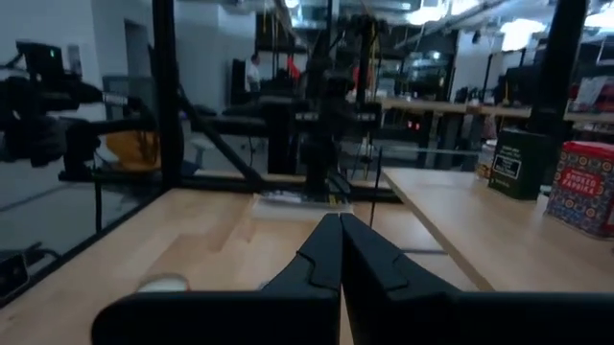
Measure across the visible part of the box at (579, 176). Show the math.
Actual size ~ 8.5 cm
Edges: (579, 142), (579, 229)
Apparent size = 229 - 142 = 87 px
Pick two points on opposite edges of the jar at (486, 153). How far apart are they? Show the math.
Actual size ~ 6.0 cm
Edges: (481, 179), (489, 140)
Apparent size = sqrt((489 - 481)**2 + (179 - 140)**2) = 40 px
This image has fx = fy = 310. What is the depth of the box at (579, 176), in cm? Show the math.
Depth = focal length * actual size / apparent size = 310 * 8.5 / 87 = 30.3 cm
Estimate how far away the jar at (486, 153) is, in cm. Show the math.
Depth = focal length * actual size / apparent size = 310 * 6.0 / 40 = 46.5 cm
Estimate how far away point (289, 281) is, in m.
0.06
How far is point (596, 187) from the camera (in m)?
0.29
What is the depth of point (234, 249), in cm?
52.2
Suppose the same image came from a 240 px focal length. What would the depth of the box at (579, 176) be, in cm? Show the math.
Depth = focal length * actual size / apparent size = 240 * 8.5 / 87 = 23.4 cm
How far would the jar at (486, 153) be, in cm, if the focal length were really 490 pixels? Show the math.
Depth = focal length * actual size / apparent size = 490 * 6.0 / 40 = 73.5 cm
